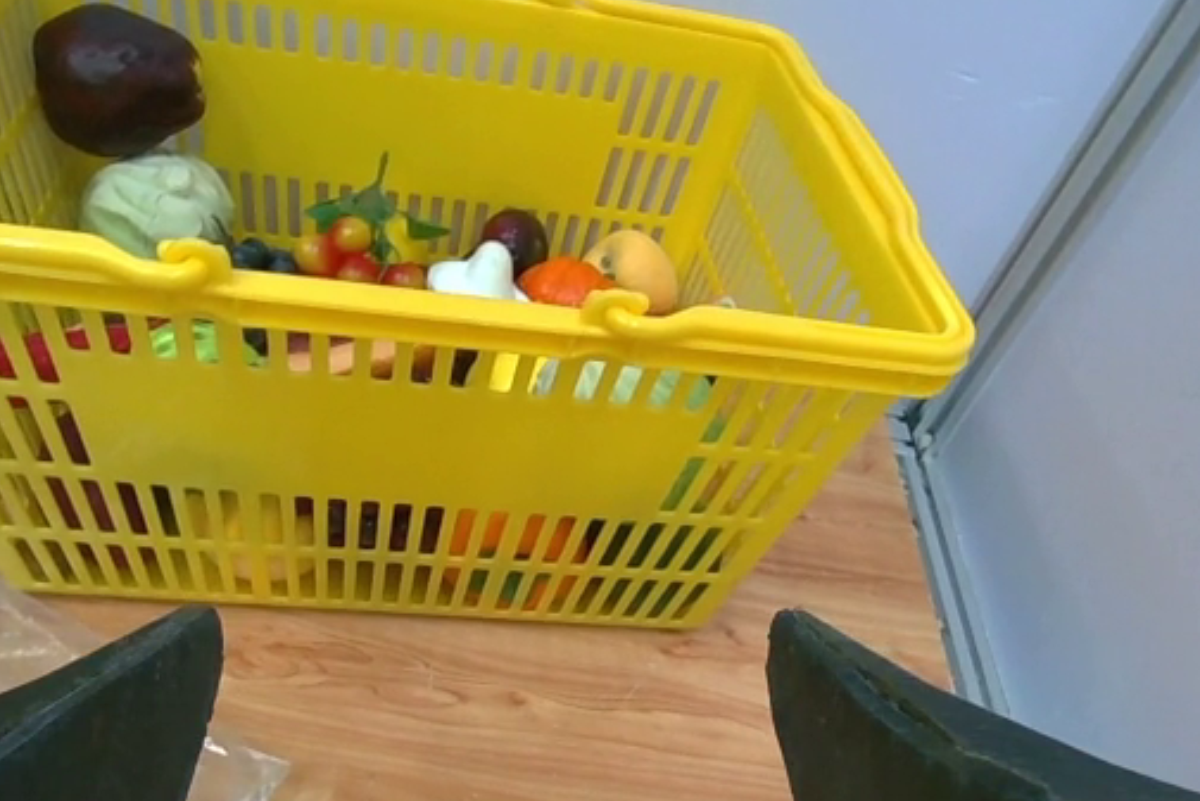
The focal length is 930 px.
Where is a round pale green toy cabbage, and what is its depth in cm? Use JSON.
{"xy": [153, 198], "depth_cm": 50.8}
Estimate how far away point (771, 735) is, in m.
0.508
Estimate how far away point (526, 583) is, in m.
0.481
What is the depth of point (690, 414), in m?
0.378
